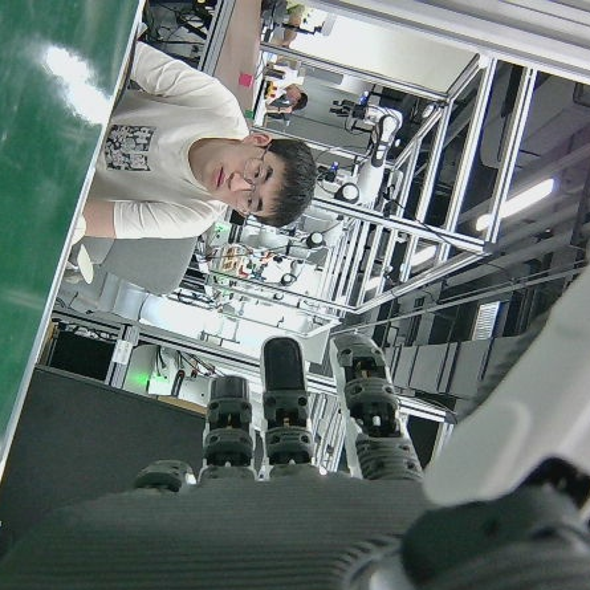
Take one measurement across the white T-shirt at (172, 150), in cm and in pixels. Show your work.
Physical span ≈ 41.9 cm
Edges: (144, 236), (199, 71)
Span in the image = √((199 - 144)² + (236 - 71)²) = 174 px
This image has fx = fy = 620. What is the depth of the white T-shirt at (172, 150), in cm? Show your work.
Depth = focal length · physical span / span in the image = 620 · 41.9 / 174 = 149.3 cm
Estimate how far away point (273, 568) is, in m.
0.08
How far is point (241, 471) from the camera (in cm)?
19.9
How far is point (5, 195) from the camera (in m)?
0.18
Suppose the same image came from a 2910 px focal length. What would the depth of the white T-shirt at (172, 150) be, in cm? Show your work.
Depth = focal length · physical span / span in the image = 2910 · 41.9 / 174 = 700.7 cm
